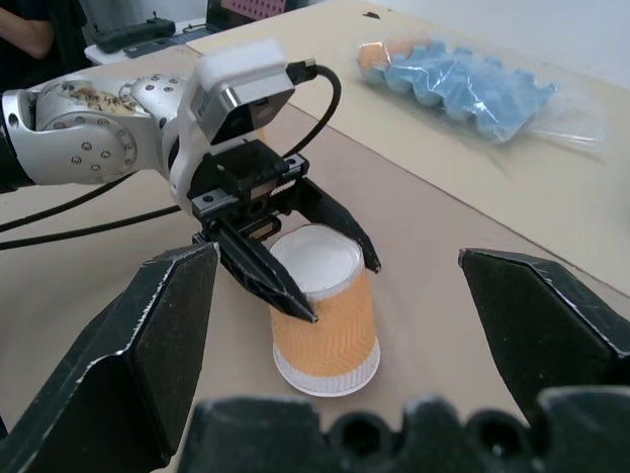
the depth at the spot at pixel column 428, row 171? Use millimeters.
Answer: Seen from the camera, the spot at pixel column 428, row 171 lies at a depth of 430 mm.
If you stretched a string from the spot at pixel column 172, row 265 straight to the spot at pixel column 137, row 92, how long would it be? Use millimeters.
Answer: From the spot at pixel column 172, row 265 to the spot at pixel column 137, row 92 it is 230 mm.
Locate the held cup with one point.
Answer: column 322, row 320
